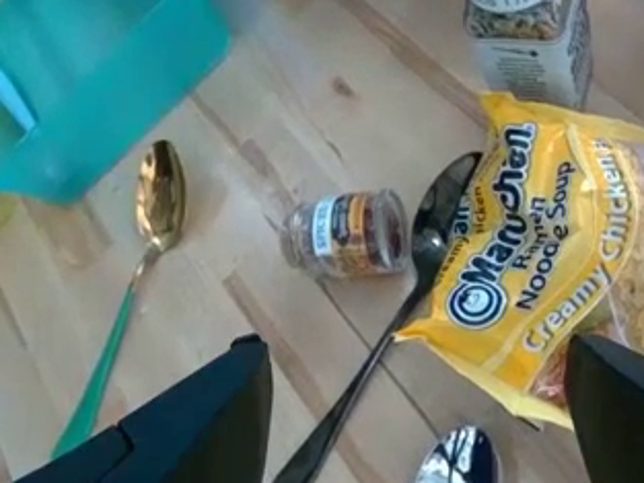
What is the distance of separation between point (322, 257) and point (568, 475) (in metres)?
0.15

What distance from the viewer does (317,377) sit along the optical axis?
1.136 feet

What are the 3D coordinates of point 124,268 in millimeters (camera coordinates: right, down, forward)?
(-122, 17, 429)

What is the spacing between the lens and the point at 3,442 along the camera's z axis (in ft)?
1.39

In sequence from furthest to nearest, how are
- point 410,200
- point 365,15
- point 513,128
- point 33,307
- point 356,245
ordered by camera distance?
point 33,307
point 365,15
point 410,200
point 356,245
point 513,128

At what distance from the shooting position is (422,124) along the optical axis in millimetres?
369

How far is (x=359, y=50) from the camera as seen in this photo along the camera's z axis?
1.327 ft

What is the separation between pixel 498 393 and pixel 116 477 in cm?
22.0

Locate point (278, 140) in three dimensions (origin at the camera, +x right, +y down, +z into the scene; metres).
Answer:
(-0.025, -0.060, 0.409)

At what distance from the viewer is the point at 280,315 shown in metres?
0.37

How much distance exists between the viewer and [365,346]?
341 mm

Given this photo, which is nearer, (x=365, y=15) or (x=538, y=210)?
(x=538, y=210)

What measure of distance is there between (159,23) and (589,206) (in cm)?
27.0

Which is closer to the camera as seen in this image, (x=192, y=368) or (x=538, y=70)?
(x=538, y=70)

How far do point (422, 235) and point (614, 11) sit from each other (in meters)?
0.16

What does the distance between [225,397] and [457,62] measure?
324 millimetres

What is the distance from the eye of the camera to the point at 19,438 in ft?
1.38

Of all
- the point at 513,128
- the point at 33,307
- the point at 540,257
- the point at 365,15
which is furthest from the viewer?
the point at 33,307

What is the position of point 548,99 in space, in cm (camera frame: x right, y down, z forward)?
(10.5, -6.6, 30.6)

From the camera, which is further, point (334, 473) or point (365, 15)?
point (365, 15)

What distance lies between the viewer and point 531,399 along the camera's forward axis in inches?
10.28

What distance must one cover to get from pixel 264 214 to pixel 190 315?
0.238 feet

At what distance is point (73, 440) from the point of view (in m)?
0.40
